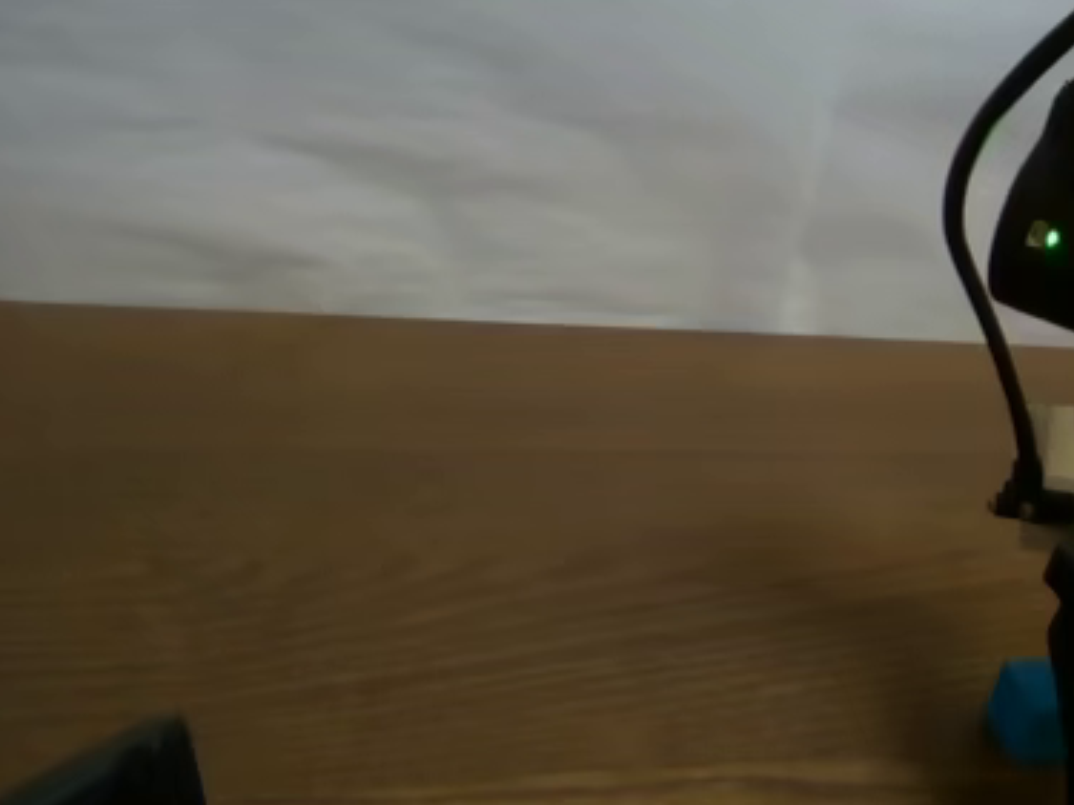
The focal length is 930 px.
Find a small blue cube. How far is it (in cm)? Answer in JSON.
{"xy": [1021, 709], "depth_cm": 34.2}
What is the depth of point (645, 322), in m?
0.663
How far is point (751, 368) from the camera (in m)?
0.627
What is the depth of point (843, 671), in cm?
37.8
